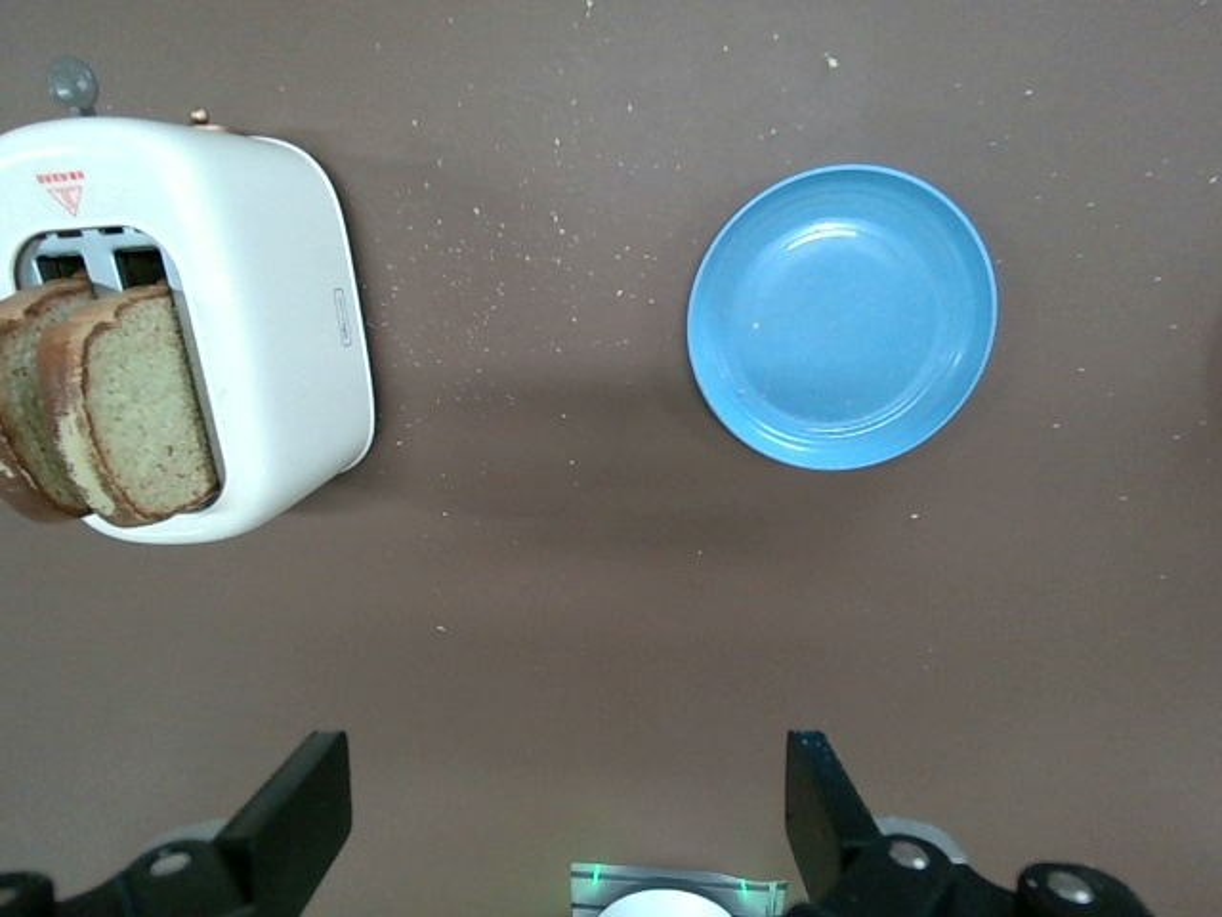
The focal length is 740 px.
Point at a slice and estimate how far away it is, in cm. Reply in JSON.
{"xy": [121, 402], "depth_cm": 33.6}
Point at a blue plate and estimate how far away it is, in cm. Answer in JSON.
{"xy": [842, 316], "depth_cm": 49.9}
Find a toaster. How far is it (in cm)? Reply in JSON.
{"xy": [138, 201], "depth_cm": 35.5}
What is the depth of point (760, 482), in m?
0.55
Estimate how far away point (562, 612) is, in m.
0.59
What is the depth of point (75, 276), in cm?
38.3
